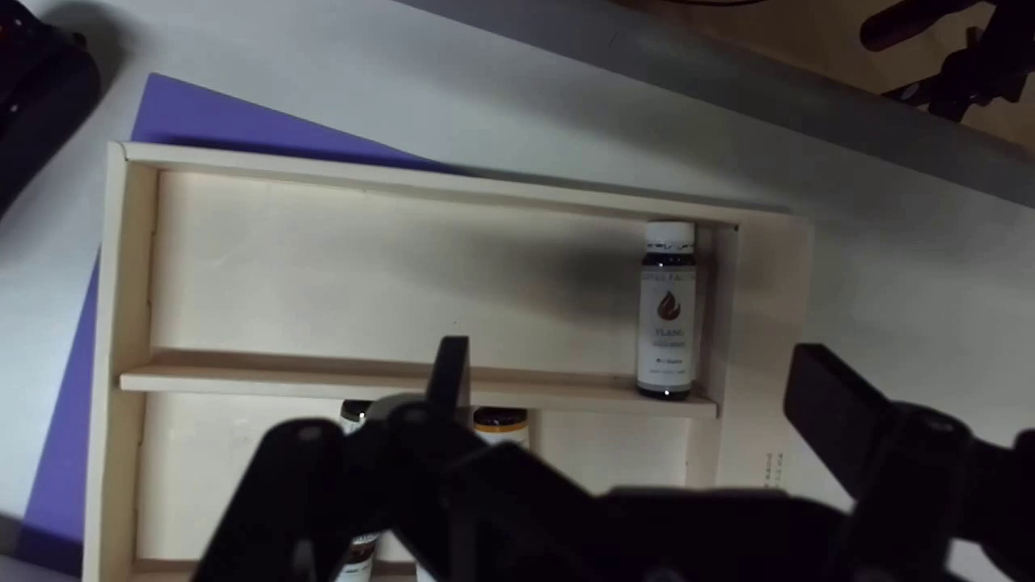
> Say which is nearer to the lens: the small white-labelled bottle or the tray.
The tray is closer.
> Give me the width of the small white-labelled bottle, please.
It measures about 1.0 in.
> how long is the small white-labelled bottle actually, not in the image
I make the small white-labelled bottle about 3.2 in.
